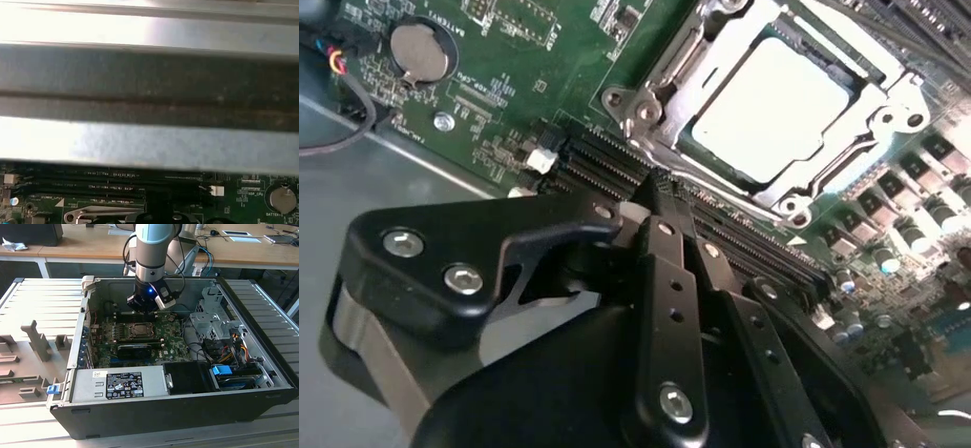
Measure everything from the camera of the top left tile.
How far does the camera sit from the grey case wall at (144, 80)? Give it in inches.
1.5
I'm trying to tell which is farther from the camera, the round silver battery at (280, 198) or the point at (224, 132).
round silver battery at (280, 198)
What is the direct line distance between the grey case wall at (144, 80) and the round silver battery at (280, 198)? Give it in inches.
7.3
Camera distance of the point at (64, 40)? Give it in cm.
22.0
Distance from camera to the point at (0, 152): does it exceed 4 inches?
No.
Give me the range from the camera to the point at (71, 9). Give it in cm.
22.5
